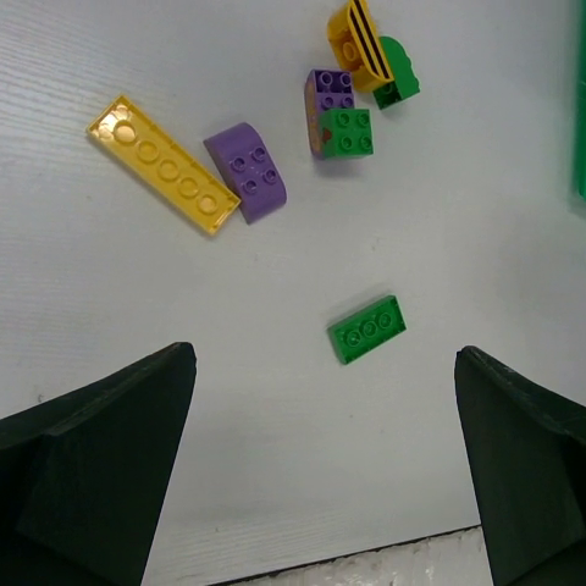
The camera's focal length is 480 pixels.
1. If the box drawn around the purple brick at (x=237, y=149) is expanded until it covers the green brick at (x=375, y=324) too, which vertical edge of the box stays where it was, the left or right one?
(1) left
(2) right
1
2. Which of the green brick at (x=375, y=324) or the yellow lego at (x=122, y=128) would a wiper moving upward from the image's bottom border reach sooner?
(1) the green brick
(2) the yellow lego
1
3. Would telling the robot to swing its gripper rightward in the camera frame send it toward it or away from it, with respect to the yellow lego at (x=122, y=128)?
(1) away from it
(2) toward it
1
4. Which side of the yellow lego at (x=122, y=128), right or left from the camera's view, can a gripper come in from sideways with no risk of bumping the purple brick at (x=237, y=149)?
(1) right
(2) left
2
